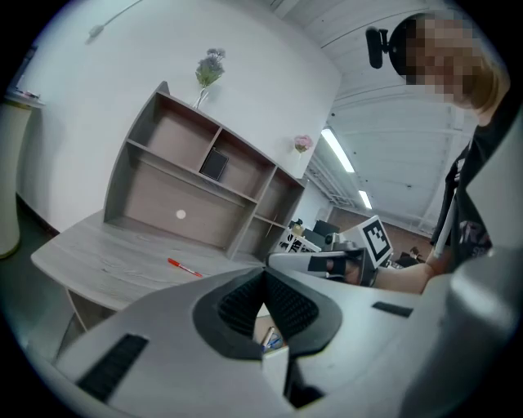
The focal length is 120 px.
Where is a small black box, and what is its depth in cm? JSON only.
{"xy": [214, 166], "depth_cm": 45.7}
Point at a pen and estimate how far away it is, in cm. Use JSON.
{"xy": [185, 269], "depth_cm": 35.3}
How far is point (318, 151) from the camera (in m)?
2.973
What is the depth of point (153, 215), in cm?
44.4
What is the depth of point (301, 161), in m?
0.801
